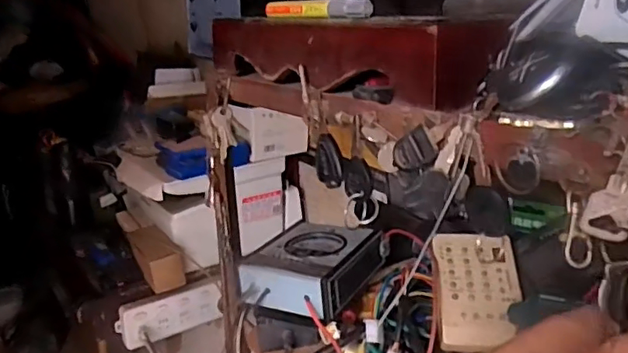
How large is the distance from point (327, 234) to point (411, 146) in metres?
0.298

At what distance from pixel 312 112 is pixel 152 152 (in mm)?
776

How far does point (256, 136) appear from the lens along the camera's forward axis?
108.0 cm

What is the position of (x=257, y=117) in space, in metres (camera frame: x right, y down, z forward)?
(-0.109, -0.113, 1.062)

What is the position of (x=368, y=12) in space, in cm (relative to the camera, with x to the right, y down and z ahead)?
(3.9, -12.3, 41.6)

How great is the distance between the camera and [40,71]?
2514 mm

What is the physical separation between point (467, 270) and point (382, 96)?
22.8cm

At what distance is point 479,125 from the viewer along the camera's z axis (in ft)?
1.077

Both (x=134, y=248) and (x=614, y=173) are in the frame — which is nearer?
(x=614, y=173)

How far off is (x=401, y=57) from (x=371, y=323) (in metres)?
0.263

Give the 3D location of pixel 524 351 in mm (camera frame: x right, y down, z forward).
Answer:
(98, 82, 280)

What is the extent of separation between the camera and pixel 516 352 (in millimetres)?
280

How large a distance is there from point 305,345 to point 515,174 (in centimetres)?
35.7

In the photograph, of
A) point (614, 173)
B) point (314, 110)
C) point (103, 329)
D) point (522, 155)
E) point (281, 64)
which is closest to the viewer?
point (614, 173)

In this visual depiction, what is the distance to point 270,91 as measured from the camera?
1.694 ft

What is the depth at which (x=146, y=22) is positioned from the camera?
1748mm

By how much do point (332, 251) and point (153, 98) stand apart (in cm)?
98.4

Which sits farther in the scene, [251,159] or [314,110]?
[251,159]

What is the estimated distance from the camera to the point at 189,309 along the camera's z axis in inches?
43.46

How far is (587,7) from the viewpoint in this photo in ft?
0.849

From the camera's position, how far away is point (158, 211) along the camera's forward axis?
1138 millimetres

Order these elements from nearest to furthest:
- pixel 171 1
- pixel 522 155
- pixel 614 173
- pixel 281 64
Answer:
pixel 614 173, pixel 522 155, pixel 281 64, pixel 171 1
